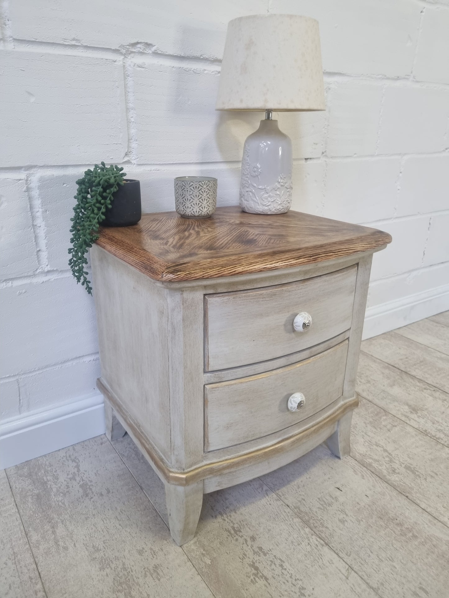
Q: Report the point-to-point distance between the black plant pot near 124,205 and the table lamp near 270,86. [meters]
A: 0.40
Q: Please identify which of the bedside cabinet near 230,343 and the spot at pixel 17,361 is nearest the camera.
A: bedside cabinet near 230,343
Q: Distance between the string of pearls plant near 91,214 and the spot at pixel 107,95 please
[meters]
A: 0.30
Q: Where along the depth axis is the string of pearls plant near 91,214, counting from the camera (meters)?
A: 1.25
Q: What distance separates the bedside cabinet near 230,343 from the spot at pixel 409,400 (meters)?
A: 0.88
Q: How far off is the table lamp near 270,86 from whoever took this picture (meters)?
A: 1.24
